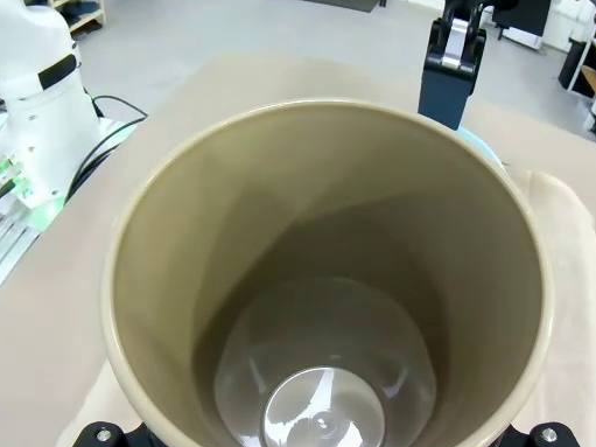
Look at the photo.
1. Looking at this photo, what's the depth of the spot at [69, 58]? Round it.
44 centimetres from the camera.
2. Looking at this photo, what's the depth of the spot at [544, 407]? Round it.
23 centimetres from the camera.
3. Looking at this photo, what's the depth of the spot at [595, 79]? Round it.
222 centimetres from the camera.
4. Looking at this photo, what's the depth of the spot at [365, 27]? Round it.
276 centimetres from the camera.
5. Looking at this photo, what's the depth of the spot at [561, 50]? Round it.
298 centimetres from the camera.
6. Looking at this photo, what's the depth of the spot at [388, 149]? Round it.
11 centimetres from the camera.
